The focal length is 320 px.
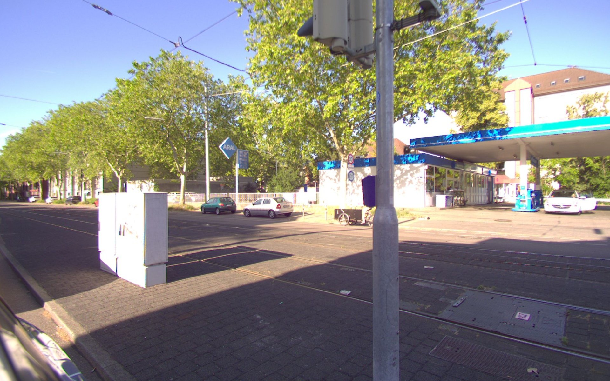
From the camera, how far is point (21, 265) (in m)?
6.47

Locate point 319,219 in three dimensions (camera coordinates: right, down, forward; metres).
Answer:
(1.16, 1.82, 19.64)

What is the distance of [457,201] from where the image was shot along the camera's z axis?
25154 mm

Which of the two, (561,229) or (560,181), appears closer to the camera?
(561,229)

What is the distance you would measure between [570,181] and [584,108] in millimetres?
13010

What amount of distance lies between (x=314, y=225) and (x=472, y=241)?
753cm

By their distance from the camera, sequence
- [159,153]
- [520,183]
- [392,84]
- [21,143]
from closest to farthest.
[392,84] < [159,153] < [520,183] < [21,143]

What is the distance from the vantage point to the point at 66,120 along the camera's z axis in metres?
48.1

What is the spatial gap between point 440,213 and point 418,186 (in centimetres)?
361

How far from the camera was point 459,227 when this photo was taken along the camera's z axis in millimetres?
14211

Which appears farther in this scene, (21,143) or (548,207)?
(21,143)

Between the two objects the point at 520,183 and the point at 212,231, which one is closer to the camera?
the point at 212,231

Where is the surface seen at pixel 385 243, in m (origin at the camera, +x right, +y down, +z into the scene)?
(2.33, 1.45, 8.63)

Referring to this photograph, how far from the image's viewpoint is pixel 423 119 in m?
20.7

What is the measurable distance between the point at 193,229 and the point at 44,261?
6224 mm

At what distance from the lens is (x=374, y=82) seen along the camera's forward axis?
6.14ft

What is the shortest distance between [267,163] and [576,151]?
45185 mm

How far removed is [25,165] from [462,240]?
7755cm

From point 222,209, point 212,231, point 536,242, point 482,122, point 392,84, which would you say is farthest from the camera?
point 482,122

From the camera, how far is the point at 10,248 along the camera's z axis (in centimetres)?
878

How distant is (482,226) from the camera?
561 inches

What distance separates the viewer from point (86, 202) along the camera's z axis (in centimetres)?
6265

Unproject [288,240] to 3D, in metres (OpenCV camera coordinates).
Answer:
(-0.36, 1.49, 9.47)
